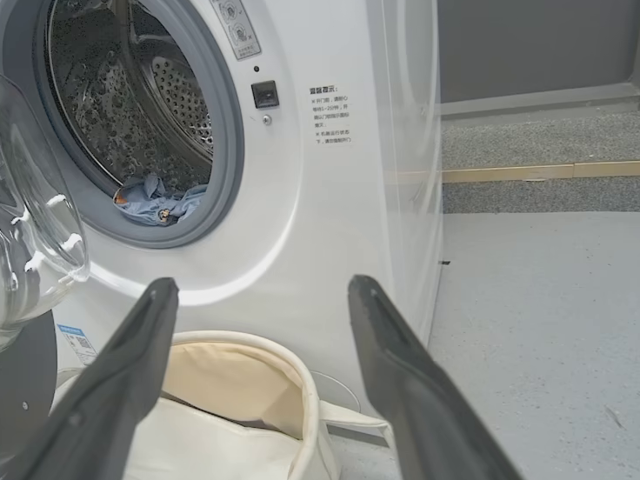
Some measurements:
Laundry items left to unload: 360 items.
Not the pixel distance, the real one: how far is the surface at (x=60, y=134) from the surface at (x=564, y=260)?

Around 0.893 m, point to point.

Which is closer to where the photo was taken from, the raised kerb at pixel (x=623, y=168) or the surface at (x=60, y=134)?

The surface at (x=60, y=134) sits closer.

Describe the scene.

A white front-loading washing machine stands on a pale grey floor, with some blue fabric near the front of its drum. A cream-coloured basket sits in front of it, between two dark gripper fingers. A speckled grey step with a yellowish strip is behind on the right.

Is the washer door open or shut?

Wide open

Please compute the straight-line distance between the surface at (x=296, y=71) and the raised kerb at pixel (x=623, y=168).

That's roughly 0.846 m.

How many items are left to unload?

There are 360 items left to unload.

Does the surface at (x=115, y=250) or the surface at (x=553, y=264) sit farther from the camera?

My answer is the surface at (x=553, y=264).

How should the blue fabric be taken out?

Pinch it gently and pull it slowly out through the opening so it doesn't snag on the rim.

